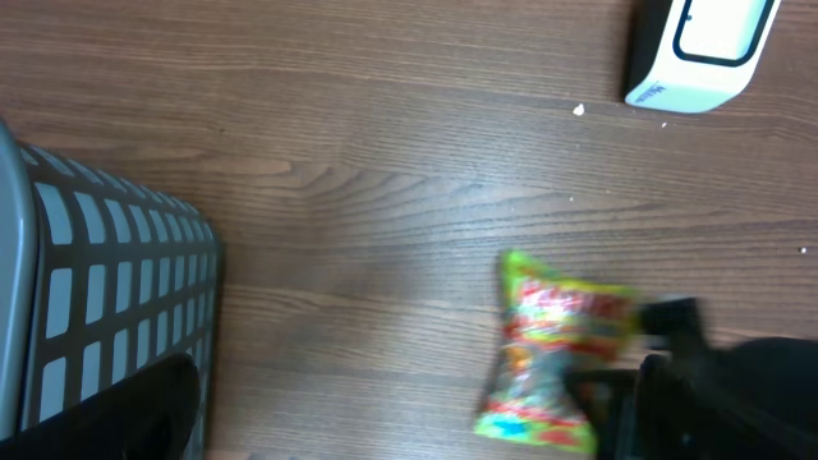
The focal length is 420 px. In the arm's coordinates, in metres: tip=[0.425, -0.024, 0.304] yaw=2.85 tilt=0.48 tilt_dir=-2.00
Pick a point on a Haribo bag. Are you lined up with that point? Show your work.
Haribo bag: at (569, 325)
Where the gripper would land: (388, 271)
Error right in the image: about 0.177 m
Error up in the image: about -0.052 m
Image right, in the arm's axes = (cos(yaw), sin(yaw)) = (cos(2.85), sin(2.85)) = (-0.958, 0.287)
Image up, in the arm's axes = (-sin(yaw), cos(yaw)) = (-0.287, -0.958)
Move = error right * image right + error up * image up = 0.177 * (-0.958, 0.287) + (-0.052) * (-0.287, -0.958) = (-0.155, 0.101) m
New position = tip + move = (0.425, -0.024) + (-0.155, 0.101) = (0.270, 0.077) m
Length of the move = sqrt((-0.155)^2 + 0.101^2) = 0.185 m
Lined up (within 0.02 m)? 0.185 >= 0.02, so no
